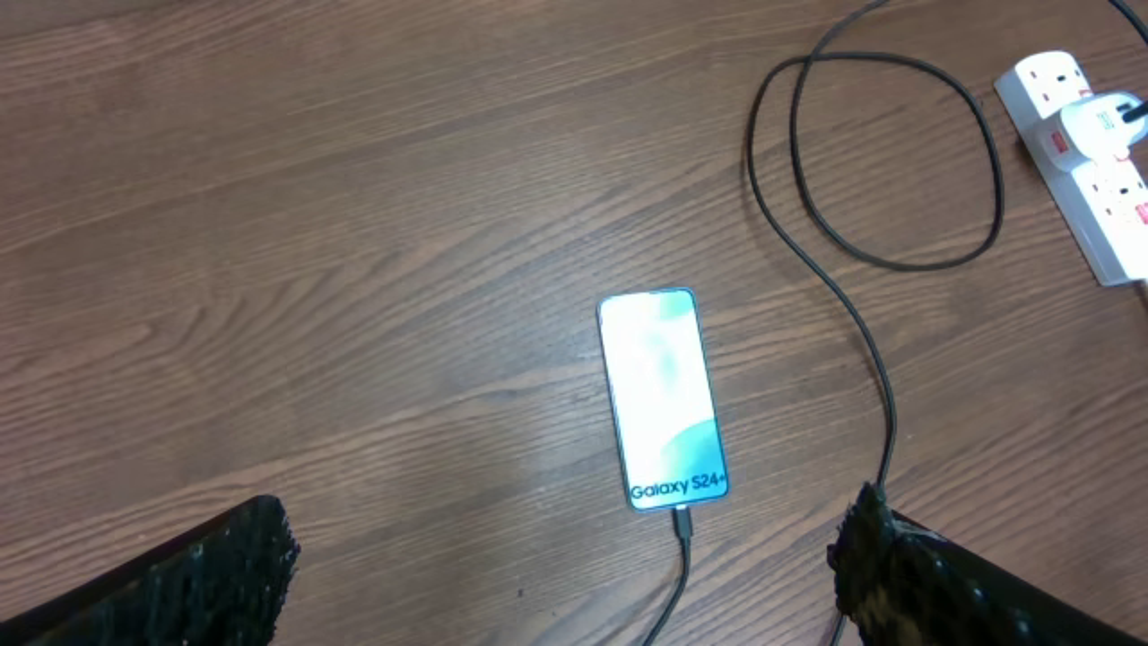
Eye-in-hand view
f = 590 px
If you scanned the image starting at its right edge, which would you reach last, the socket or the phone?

the phone

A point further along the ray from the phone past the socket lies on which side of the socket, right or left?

right

